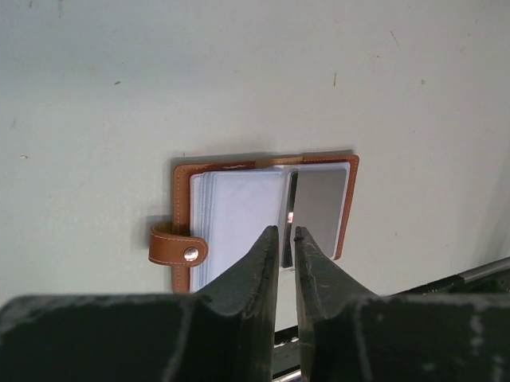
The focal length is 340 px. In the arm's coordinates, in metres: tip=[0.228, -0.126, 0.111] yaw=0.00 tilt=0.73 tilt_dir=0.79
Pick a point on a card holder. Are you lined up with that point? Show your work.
Card holder: at (178, 250)
Where the gripper would land, going straight down: (209, 172)
Error right in the picture ≈ -0.027 m
Error up in the picture ≈ -0.047 m
Picture right, in the arm's axes = (cos(yaw), sin(yaw)) = (cos(0.00), sin(0.00)) = (1.000, 0.000)
Picture up, in the arm's axes = (-sin(yaw), cos(yaw)) = (0.000, 1.000)
Move = error right * picture right + error up * picture up = -0.027 * (1.000, 0.000) + (-0.047) * (0.000, 1.000) = (-0.027, -0.047) m
New position = tip + move = (0.228, -0.126) + (-0.027, -0.047) = (0.201, -0.173) m
Distance to move = sqrt((-0.027)^2 + (-0.047)^2) = 0.054 m
Lined up (within 0.02 m)? 0.054 >= 0.02, so no
